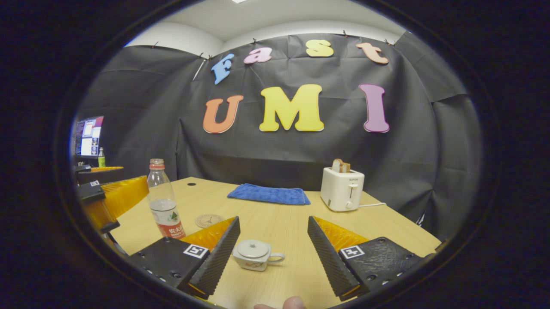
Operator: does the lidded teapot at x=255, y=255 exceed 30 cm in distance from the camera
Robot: No.
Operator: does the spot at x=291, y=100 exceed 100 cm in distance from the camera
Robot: No.
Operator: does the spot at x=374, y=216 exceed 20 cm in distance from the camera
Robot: Yes.
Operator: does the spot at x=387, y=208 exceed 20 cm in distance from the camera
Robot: Yes.
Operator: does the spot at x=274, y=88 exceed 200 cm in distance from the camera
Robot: No.
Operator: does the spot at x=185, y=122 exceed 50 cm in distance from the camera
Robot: Yes.
